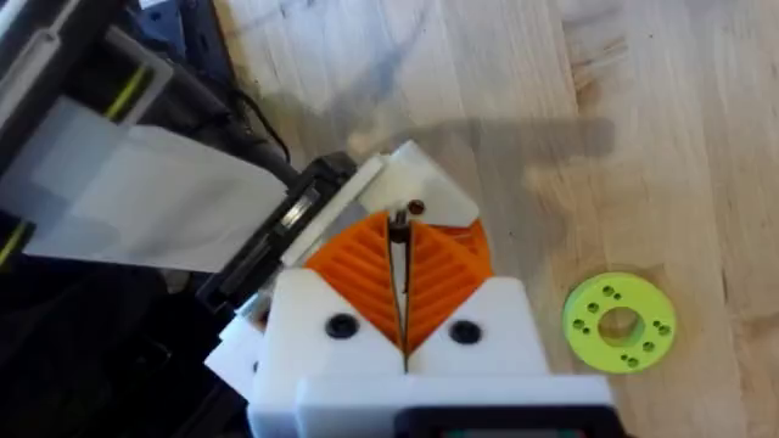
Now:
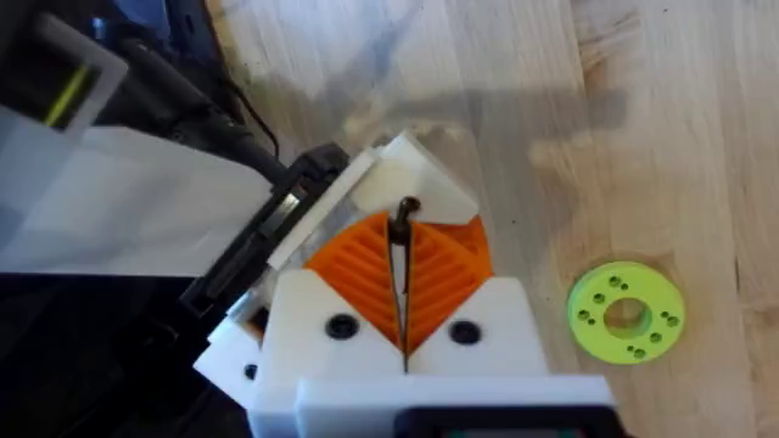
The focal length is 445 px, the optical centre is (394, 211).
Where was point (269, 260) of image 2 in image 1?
[282, 259]
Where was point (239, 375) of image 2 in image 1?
[248, 370]
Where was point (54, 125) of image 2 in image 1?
[112, 118]
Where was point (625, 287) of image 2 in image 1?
[617, 297]
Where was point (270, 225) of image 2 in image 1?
[285, 225]
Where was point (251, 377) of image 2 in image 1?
[255, 373]
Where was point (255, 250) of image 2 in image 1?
[268, 249]
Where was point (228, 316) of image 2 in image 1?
[238, 315]
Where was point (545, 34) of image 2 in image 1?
[540, 57]
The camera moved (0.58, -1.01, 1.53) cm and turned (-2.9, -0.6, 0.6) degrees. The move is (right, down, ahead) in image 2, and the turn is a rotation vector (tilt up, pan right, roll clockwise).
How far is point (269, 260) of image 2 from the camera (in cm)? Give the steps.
Match in image 1: (282, 259)
Lens distortion: small
Without the rotation = (282, 259) rotated by (2.9, 0.6, -0.6) degrees = (288, 237)
Parallax in y = 237 - 260 = -23 px
Pixels from centre = 237 - 211 = 26 px
Depth = (focal length * move down - pixels from centre * move ahead) / parallax = (445 * (-1.01) - 26 * 1.53) / (-23) = (-449.45 - 39.78) / (-23) = -489.23 / (-23) = 21.3 cm
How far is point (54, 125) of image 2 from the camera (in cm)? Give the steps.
Match in image 1: (112, 118)
Lens distortion: small
Without the rotation = (112, 118) rotated by (2.9, 0.6, -0.6) degrees = (114, 98)
Parallax in x = 114 - 54 = 60 px
Pixels from centre = 114 - 394 = -280 px
Depth = (focal length * move right - pixels from centre * move ahead) / parallax = (445 * 0.58 - (-280) * 1.53) / 60 = (258.1 - (-428.4)) / 60 = 686.5 / 60 = 11.4 cm
